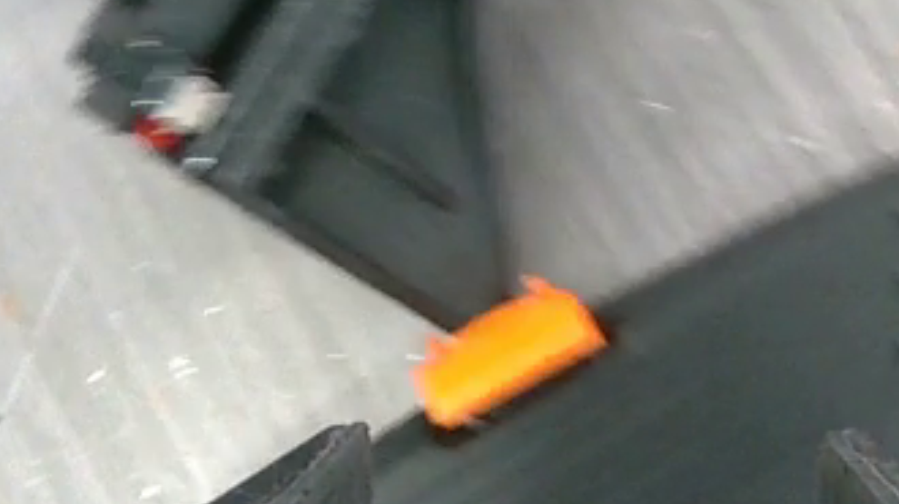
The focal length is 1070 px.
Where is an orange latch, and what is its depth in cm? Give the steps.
Location: (532, 336)
Endpoints: (421, 393), (581, 305)
Span in pixels = √((581 − 421)² + (393 − 305)²) = 183 px
Real span ≈ 3.8 cm
Depth = focal length × real span ÷ span in pixels = 1070 × 3.8 ÷ 183 = 22.2 cm
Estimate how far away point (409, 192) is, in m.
0.23
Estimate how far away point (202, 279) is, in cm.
29.1
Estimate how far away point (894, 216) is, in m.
0.23
